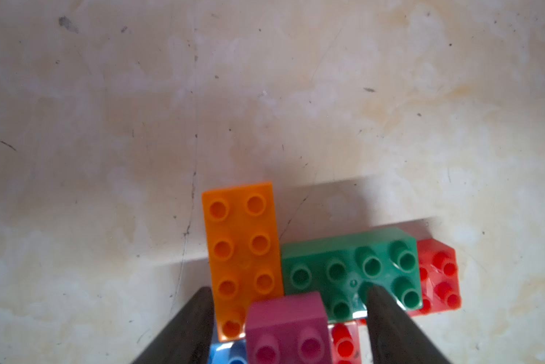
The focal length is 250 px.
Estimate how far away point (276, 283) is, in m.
0.109
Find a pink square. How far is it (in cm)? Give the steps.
Location: (288, 339)
Opposite edges: (246, 346), (330, 336)
Size in the image = sqrt((330 - 246)^2 + (346 - 336)^2) = 85 px
Actual size: about 3.0 cm
Depth = focal length * actual size / size in the image = 250 * 3.0 / 85 = 8.8 cm
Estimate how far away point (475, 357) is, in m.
0.155
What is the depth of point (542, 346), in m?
0.158
